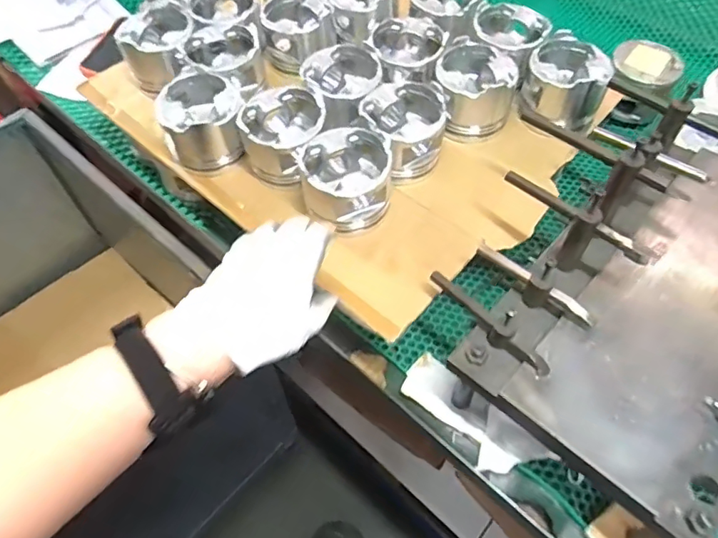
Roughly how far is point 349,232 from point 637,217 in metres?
0.335

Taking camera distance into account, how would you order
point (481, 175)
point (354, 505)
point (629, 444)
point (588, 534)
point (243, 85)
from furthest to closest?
point (354, 505) → point (243, 85) → point (481, 175) → point (588, 534) → point (629, 444)

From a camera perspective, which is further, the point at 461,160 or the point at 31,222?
the point at 31,222

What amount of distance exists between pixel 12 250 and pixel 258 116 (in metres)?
0.893

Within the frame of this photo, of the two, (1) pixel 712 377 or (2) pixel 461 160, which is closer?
(1) pixel 712 377

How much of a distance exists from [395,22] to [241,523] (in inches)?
47.02

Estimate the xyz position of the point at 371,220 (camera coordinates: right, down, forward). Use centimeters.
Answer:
(1.5, -5.7, 61.1)

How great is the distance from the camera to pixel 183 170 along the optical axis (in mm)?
701

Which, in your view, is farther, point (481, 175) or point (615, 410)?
point (481, 175)

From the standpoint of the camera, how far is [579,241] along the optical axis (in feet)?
1.705

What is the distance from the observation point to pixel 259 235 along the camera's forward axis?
0.438 meters

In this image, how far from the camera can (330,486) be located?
1.353 m

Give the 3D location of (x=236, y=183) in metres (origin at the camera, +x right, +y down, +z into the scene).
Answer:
(-0.161, -0.112, 0.680)

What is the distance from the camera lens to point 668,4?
1.021 metres

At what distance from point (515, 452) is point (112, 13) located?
3.515ft

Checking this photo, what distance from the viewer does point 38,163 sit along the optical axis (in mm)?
1124

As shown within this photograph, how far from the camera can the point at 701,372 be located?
48.9 centimetres

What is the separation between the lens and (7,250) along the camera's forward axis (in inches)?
46.52

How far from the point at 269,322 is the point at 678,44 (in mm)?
1065

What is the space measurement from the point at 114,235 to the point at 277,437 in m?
0.706

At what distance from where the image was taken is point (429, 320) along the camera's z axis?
655 mm

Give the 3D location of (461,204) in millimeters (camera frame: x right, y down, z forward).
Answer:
(125, -79, 634)

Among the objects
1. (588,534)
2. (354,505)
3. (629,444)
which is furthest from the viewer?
(354,505)
